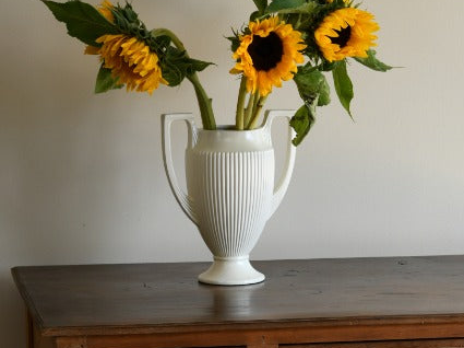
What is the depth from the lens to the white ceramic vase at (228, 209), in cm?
292.4
